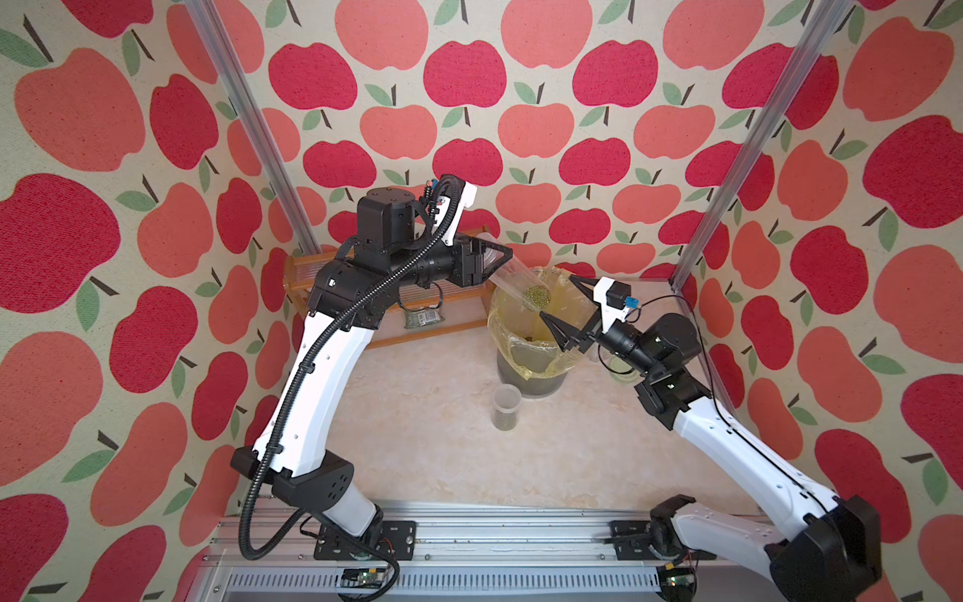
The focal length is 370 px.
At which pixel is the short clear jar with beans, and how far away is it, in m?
(506, 408), 0.822 m
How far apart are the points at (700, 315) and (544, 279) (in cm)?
60.5
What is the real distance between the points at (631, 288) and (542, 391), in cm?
47.8
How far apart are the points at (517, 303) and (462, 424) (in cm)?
33.4
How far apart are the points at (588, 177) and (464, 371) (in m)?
0.634
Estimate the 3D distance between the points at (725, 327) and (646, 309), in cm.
58.2
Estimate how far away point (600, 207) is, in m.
1.071
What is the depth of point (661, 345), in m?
0.528
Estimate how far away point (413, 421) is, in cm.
92.6
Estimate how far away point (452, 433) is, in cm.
90.5
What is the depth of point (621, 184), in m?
1.014
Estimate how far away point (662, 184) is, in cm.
101.2
